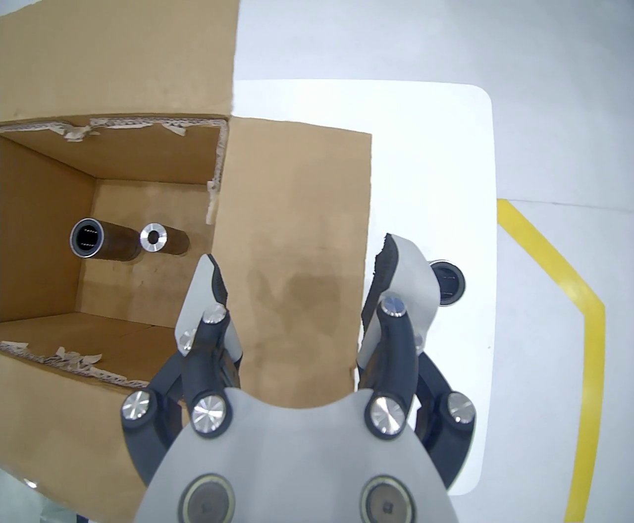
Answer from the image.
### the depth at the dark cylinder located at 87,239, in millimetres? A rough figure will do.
303

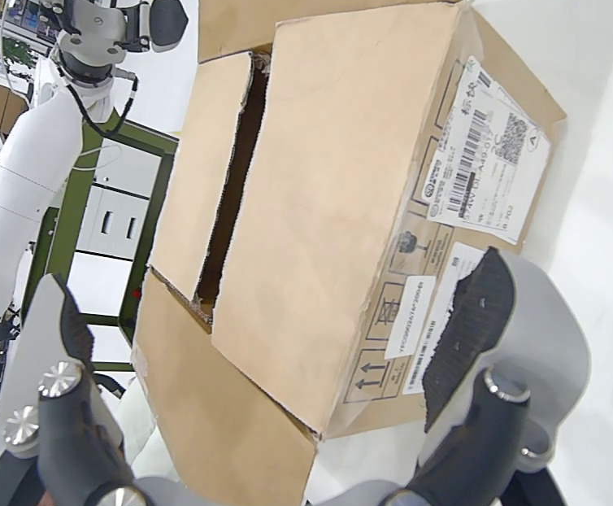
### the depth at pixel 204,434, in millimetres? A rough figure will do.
287

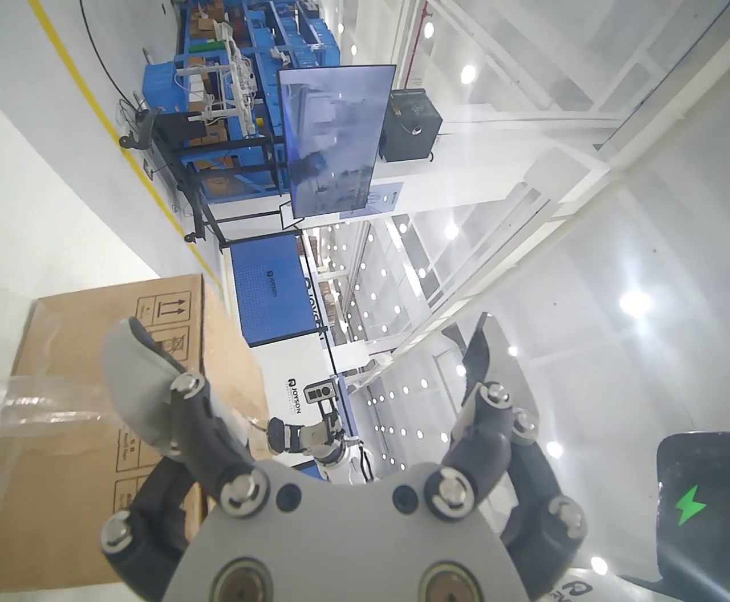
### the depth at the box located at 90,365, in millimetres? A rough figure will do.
212

